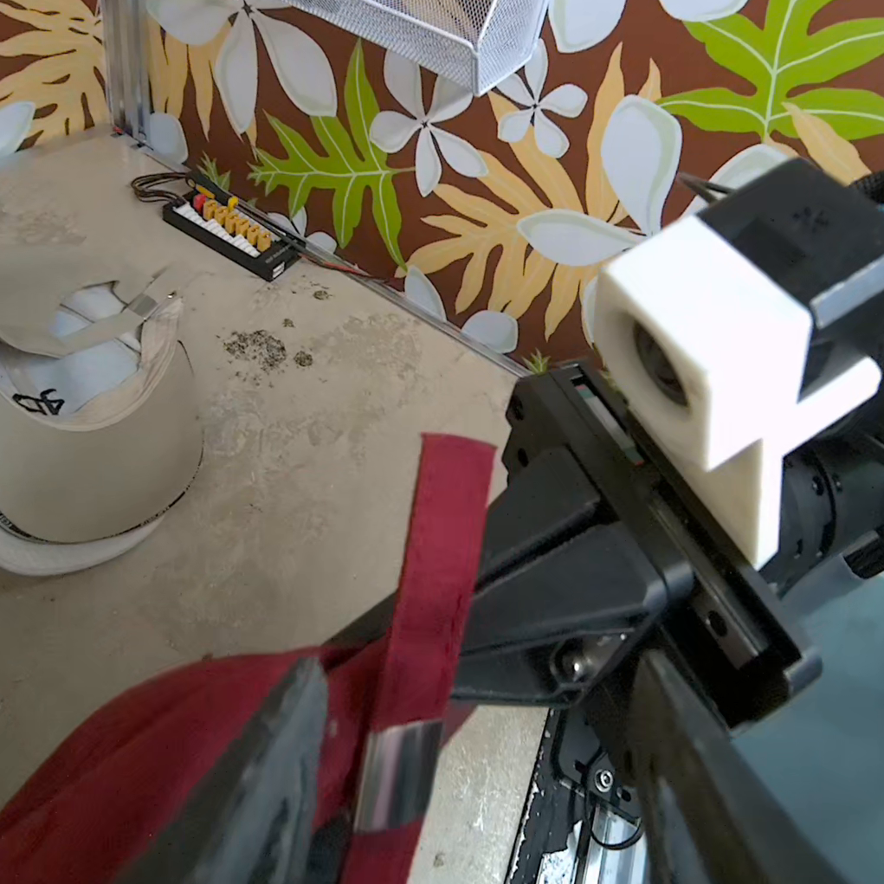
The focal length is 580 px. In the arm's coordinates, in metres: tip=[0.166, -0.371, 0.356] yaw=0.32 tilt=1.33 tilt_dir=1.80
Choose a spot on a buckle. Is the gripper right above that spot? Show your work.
Buckle: pixel (396, 769)
Going straight down, the gripper lands at: (415, 774)
Gap right in the picture ≈ -0.004 m
Gap up in the picture ≈ 0.000 m
Picture right, in the arm's axes = (cos(yaw), sin(yaw)) = (cos(0.32), sin(0.32)) = (0.949, 0.315)
Picture up, in the arm's axes = (-sin(yaw), cos(yaw)) = (-0.315, 0.949)
Move = gap right · picture right + gap up · picture up = -0.004 · (0.949, 0.315) + 0.000 · (-0.315, 0.949) = (-0.004, -0.001) m
New position = tip + move = (0.166, -0.371) + (-0.004, -0.001) = (0.162, -0.372) m
Length of the move = √((-0.004)² + (-0.001)²) = 0.004 m
Lined up (within 0.02 m)? 0.004 < 0.02, so yes
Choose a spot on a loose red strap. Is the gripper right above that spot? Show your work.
Loose red strap: pixel (442, 555)
Going straight down, the gripper lands at: (415, 774)
Gap right in the picture ≈ -0.006 m, ignoring height (the point only appears right of the landing spot because of the viewpoint)
Gap up in the picture ≈ 0.027 m
Picture right, in the arm's axes = (cos(yaw), sin(yaw)) = (cos(0.32), sin(0.32)) = (0.949, 0.315)
Picture up, in the arm's axes = (-sin(yaw), cos(yaw)) = (-0.315, 0.949)
Move = gap right · picture right + gap up · picture up = -0.006 · (0.949, 0.315) + 0.027 · (-0.315, 0.949) = (-0.014, 0.024) m
New position = tip + move = (0.166, -0.371) + (-0.014, 0.024) = (0.152, -0.347) m
Length of the move = √((-0.014)² + 0.024²) = 0.028 m
Lined up (within 0.02 m)? 0.028 ≥ 0.02, so no
